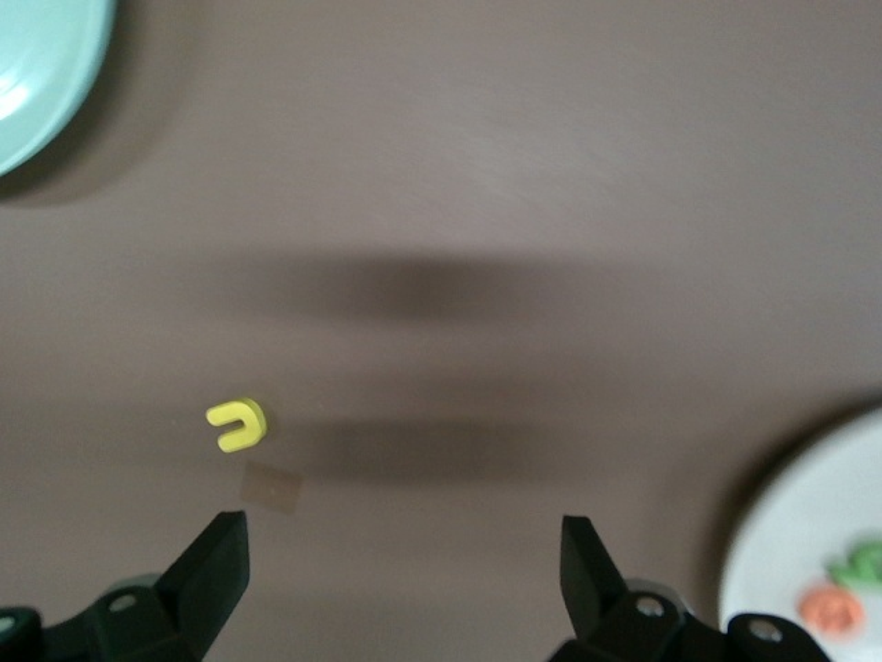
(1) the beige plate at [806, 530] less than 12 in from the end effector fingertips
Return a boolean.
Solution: true
